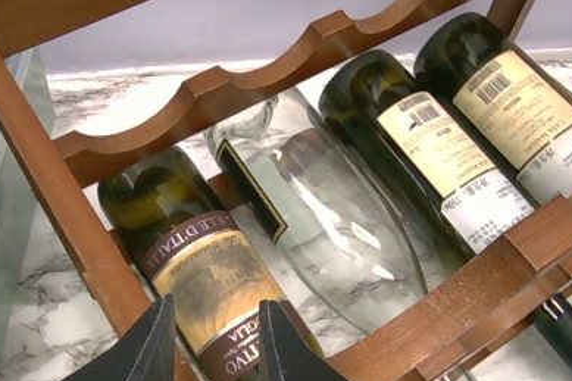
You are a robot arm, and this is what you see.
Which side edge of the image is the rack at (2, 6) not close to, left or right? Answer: right
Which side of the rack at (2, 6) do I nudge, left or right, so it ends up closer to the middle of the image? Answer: left
